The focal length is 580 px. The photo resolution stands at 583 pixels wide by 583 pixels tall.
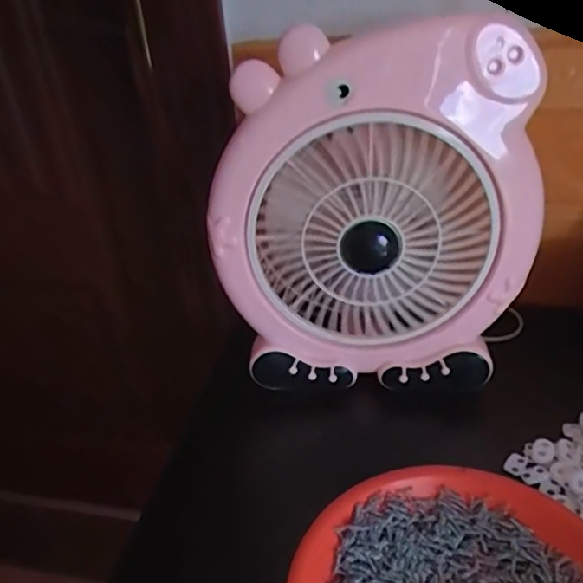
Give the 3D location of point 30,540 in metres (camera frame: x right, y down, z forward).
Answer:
(-0.628, 0.602, 1.357)

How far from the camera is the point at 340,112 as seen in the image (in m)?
0.400

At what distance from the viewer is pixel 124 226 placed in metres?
0.789

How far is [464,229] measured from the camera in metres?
0.435

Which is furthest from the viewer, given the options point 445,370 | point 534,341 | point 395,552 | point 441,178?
point 534,341

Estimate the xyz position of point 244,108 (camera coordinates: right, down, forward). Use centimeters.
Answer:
(-3.3, -12.9, 41.9)

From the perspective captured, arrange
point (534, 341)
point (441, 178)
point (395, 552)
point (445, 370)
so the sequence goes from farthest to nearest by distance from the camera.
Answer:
point (534, 341)
point (445, 370)
point (441, 178)
point (395, 552)

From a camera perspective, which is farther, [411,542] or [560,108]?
[560,108]

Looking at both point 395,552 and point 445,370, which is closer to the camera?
point 395,552

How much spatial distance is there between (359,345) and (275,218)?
0.127 metres

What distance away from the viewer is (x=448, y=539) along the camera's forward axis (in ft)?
1.233

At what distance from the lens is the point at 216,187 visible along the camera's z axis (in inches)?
17.40

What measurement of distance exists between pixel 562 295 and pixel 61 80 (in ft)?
2.061

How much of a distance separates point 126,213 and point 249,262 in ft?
1.285

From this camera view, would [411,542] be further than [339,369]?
No

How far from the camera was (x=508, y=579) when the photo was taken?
35.3 cm

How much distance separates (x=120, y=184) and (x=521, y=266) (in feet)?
1.711

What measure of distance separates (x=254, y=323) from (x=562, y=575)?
0.276m

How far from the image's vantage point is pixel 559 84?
18.69 inches

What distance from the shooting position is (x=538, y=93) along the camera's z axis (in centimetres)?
40.1

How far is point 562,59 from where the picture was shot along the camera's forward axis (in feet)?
1.525

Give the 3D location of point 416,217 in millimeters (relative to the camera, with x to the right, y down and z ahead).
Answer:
(89, -53, 428)

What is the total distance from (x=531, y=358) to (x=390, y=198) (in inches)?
9.63
